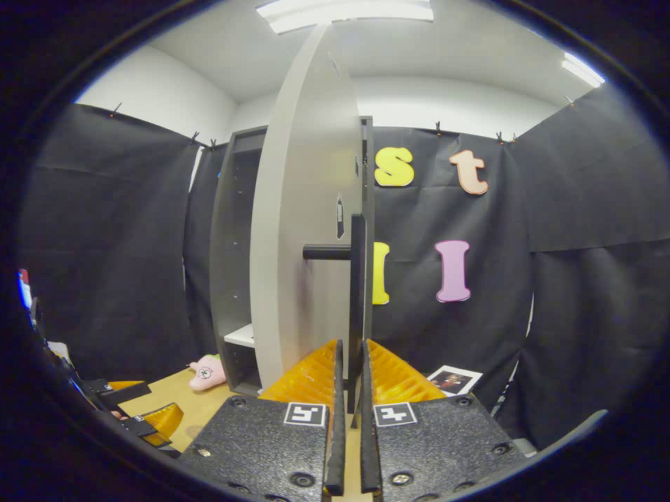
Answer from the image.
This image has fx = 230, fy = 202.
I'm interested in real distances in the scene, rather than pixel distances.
Please compute the straight-line distance between pixel (539,258) and pixel (224,110).
Answer: 253.1 centimeters
Please compute the straight-line distance between pixel (511,371) and pixel (438,199).
Answer: 117.0 centimeters
Please compute the straight-line distance between pixel (531,189) and pixel (484,187).
Answer: 28.7 centimeters
Is the gap between the camera and pixel (188,222) smaller than 70 centimeters? Yes or no?
Answer: No
Camera-wise, pixel (511,371) or pixel (224,110), which is closer?
Answer: Pixel (511,371)
Relative to the camera, is pixel (539,258) farther off than pixel (484,187)? Yes or no?
Answer: No
